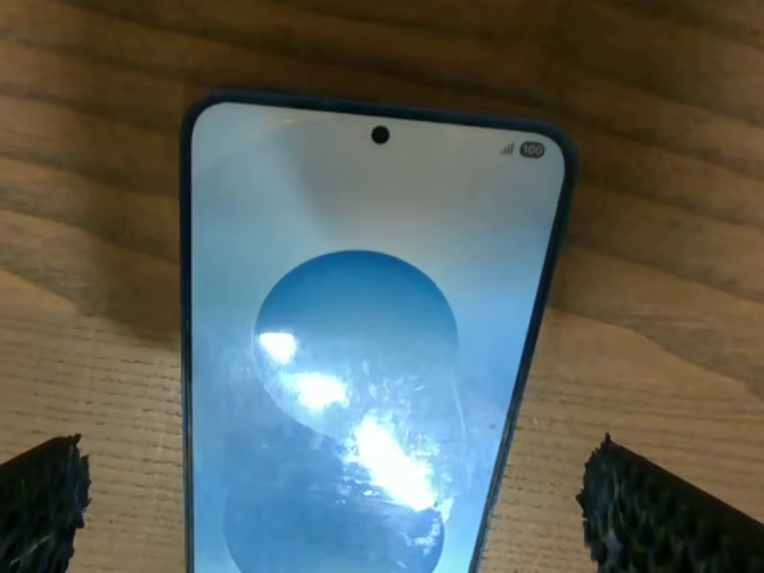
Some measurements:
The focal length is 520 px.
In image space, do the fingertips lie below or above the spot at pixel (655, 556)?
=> Above
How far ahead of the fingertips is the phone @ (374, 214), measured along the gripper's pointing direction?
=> 2.8 cm
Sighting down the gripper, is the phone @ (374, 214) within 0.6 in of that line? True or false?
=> False
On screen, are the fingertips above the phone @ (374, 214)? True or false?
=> False
